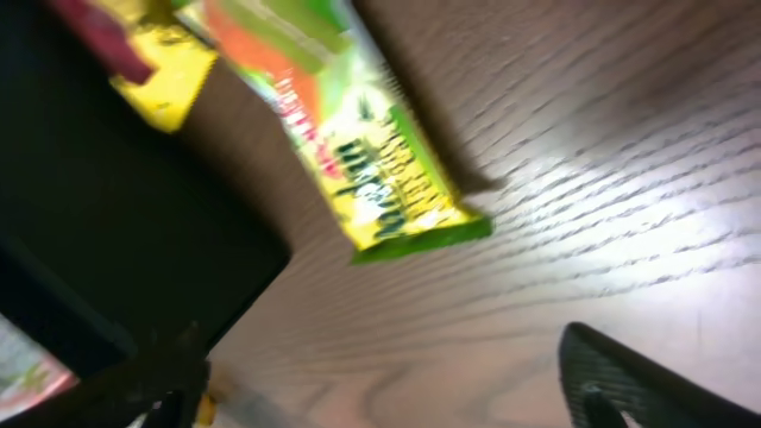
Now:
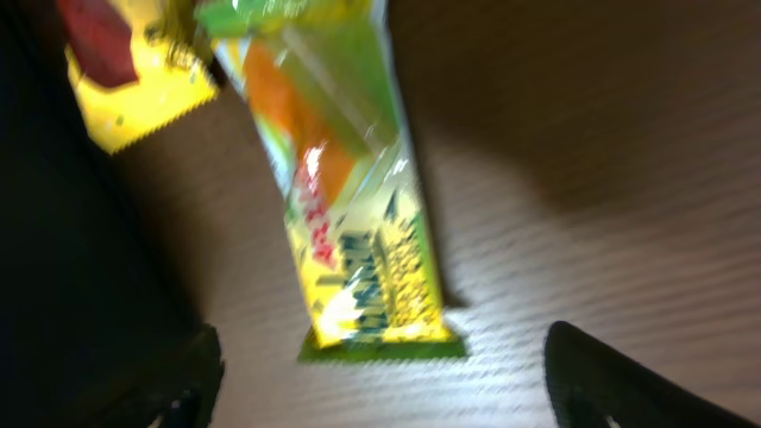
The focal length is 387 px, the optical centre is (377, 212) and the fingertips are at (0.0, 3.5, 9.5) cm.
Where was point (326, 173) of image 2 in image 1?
[303, 96]
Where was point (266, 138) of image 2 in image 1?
[250, 82]
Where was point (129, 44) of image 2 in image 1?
[129, 39]
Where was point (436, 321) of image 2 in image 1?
[448, 207]
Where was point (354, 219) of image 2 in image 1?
[340, 130]
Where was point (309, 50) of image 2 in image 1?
out of view
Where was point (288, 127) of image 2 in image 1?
[260, 66]
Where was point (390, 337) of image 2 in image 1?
[411, 229]
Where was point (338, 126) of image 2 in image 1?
[292, 50]
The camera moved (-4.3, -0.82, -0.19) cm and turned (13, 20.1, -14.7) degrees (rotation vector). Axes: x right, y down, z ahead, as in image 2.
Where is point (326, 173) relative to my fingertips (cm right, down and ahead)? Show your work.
Match in image 1: (303, 96)
Lens distortion: small
Corrected for the turn = (303, 96) rotated by (-13, -20.1, 14.7) degrees = (179, 144)
Parallax in x = 179 − 326 = -147 px
Pixels from centre = 179 − 377 = -198 px
Depth = (focal length × move right − pixels from centre × move ahead) ÷ parallax = (387 × (-4.3) − (-198) × (-0.19)) ÷ (-147) = (-1664.1 − 37.62) ÷ (-147) = -1701.72 ÷ (-147) = 11.6 cm
Right of the camera = (x − centre x) × depth ÷ focal length = (326 − 377) × 11.6 ÷ 387 = -1.5 cm
Down from the camera = (y − centre y) × depth ÷ focal length = (173 − 212) × 11.6 ÷ 387 = -1.2 cm
Offset = (right, down, depth) − fingertips = (-1.5, -1.2, 11.6) − (0.0, 3.5, 9.5) = (-1.5, -4.7, 2.1) cm
Would closing now pinch that exact spot? no
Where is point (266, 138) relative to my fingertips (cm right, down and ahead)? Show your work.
Match in image 1: (250, 82)
Lens distortion: small
Corrected for the turn = (250, 82) rotated by (-13, -20.1, 14.7) degrees = (122, 110)
Parallax in x = 122 − 266 = -144 px
Pixels from centre = 122 − 377 = -255 px
Depth = (focal length × move right − pixels from centre × move ahead) ÷ parallax = (387 × (-4.3) − (-255) × (-0.19)) ÷ (-144) = (-1664.1 − 48.45) ÷ (-144) = -1712.55 ÷ (-144) = 11.9 cm
Right of the camera = (x − centre x) × depth ÷ focal length = (266 − 377) × 11.9 ÷ 387 = -3.4 cm
Down from the camera = (y − centre y) × depth ÷ focal length = (138 − 212) × 11.9 ÷ 387 = -2.3 cm
Offset = (right, down, depth) − fingertips = (-3.4, -2.3, 11.9) − (0.0, 3.5, 9.5) = (-3.4, -5.8, 2.4) cm
Would closing now pinch that exact spot? no
